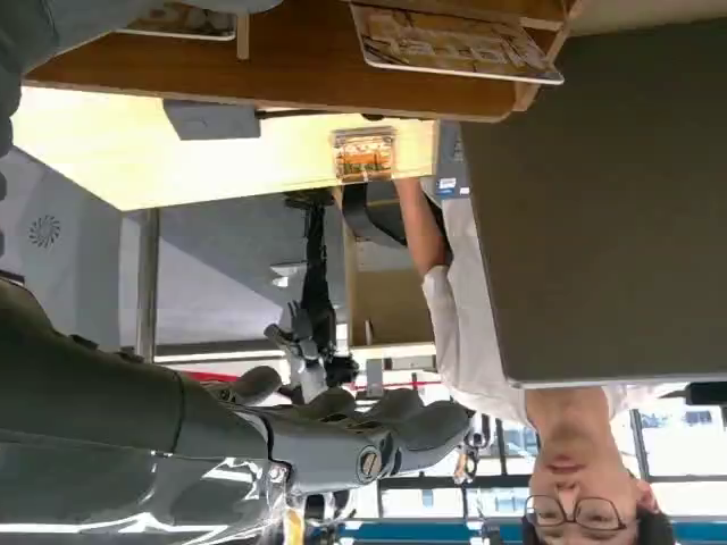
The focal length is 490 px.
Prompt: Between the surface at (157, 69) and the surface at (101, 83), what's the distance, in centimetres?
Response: 1.7 cm

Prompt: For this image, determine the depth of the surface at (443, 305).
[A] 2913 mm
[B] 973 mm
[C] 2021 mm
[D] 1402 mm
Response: B

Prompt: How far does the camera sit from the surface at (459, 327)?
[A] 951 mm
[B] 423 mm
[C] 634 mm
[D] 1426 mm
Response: A

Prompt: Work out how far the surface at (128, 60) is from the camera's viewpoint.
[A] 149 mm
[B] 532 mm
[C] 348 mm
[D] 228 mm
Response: A

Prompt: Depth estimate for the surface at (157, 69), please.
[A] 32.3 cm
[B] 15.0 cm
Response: B

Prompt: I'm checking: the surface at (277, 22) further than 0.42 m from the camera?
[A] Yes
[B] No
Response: B

